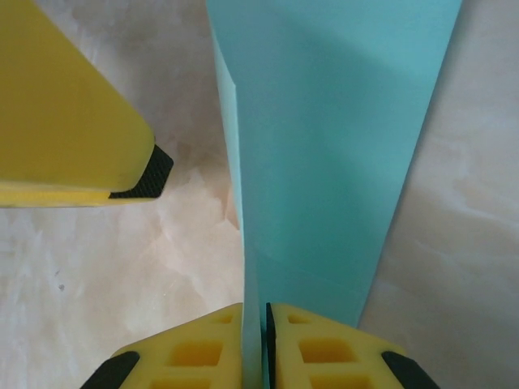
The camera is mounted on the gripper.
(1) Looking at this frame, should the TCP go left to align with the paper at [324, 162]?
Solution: no
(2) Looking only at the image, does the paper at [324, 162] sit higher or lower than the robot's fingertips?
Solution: higher
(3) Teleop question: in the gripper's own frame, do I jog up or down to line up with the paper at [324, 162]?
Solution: up
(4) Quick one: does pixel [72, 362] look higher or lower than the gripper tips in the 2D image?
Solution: lower
